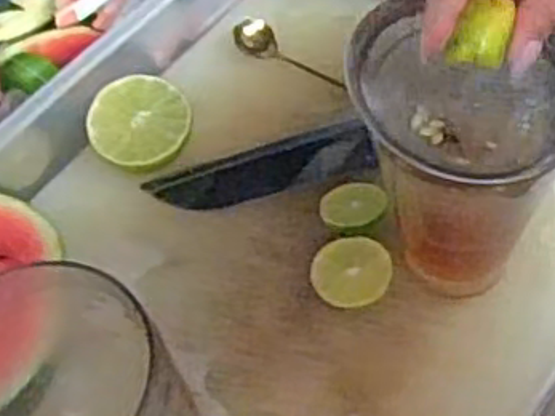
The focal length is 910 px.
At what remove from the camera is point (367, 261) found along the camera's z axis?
47.1 cm

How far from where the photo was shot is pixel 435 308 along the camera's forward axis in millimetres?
473

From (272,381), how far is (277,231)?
8.8 centimetres

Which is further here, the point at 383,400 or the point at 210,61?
the point at 210,61

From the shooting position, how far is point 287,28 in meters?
0.584

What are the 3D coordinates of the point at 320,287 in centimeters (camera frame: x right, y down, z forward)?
(2.2, 4.1, 47.0)

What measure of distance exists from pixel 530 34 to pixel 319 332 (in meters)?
0.200

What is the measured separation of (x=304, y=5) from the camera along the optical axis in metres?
0.594

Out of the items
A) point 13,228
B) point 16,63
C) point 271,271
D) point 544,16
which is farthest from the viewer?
point 16,63

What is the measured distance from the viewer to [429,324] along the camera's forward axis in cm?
47.1

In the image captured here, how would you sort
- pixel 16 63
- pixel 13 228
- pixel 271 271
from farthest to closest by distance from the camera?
1. pixel 16 63
2. pixel 271 271
3. pixel 13 228

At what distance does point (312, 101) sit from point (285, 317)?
0.142 meters

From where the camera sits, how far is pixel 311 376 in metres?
0.464

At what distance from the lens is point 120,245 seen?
51.7 centimetres

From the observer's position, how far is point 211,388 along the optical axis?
1.530 feet

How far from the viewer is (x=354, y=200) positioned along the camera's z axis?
0.491 meters

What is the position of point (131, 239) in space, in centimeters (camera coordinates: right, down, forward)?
(-8.1, 1.7, 51.8)

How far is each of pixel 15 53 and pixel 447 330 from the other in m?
0.332

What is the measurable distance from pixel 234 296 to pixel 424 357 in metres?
0.107

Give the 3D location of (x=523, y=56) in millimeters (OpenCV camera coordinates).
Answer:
(96, -59, 349)

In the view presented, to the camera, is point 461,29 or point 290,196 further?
point 290,196

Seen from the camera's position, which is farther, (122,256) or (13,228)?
(122,256)

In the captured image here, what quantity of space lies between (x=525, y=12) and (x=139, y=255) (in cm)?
26.2
